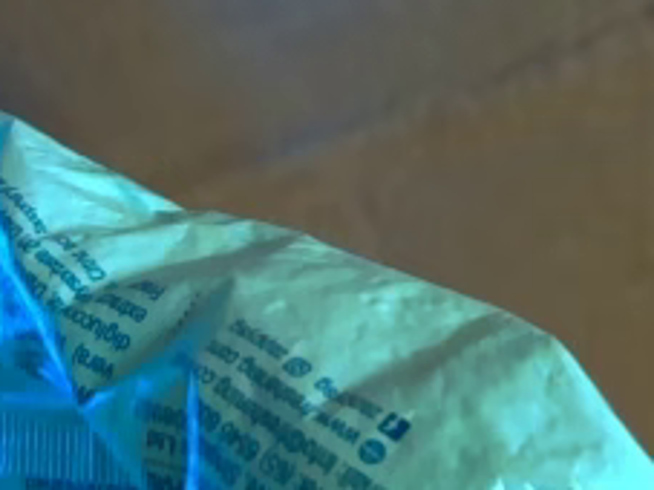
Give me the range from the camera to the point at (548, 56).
6.9 inches
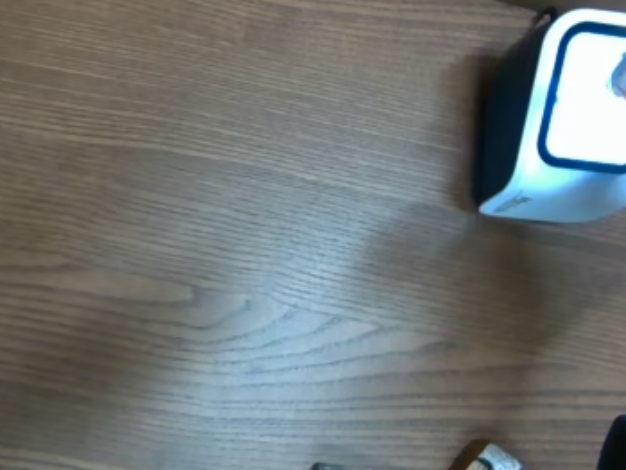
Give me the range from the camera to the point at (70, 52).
14.9 inches
